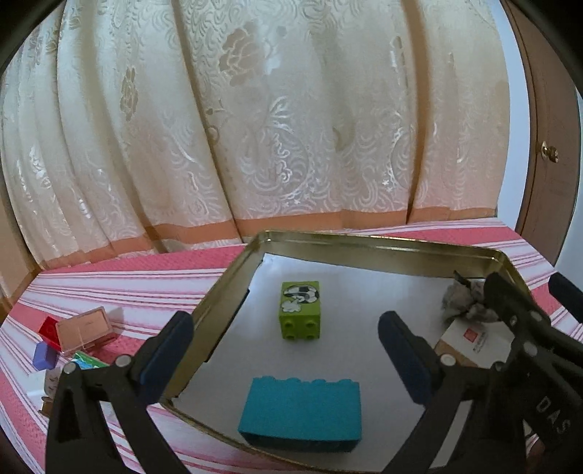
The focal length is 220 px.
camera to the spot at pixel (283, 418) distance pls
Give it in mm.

92

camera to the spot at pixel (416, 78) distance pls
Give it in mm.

196

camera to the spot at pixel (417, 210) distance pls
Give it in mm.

312

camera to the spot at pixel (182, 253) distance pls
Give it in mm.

327

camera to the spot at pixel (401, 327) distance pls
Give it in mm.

89

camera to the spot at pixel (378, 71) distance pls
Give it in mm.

195

